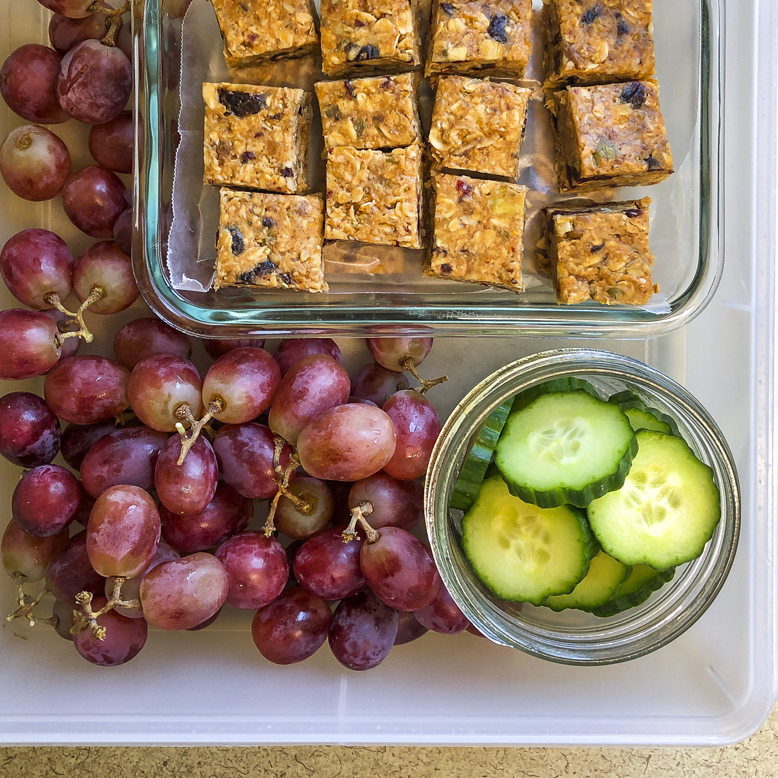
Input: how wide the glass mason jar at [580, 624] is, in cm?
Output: roughly 9.1 cm
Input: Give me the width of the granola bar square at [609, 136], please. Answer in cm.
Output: roughly 3.3 cm
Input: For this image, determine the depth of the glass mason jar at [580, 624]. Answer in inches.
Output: roughly 13.7 in
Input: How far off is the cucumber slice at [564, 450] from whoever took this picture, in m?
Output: roughly 0.313 m
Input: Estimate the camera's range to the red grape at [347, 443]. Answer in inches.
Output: roughly 13.1 in
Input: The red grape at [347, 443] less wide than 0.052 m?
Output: yes
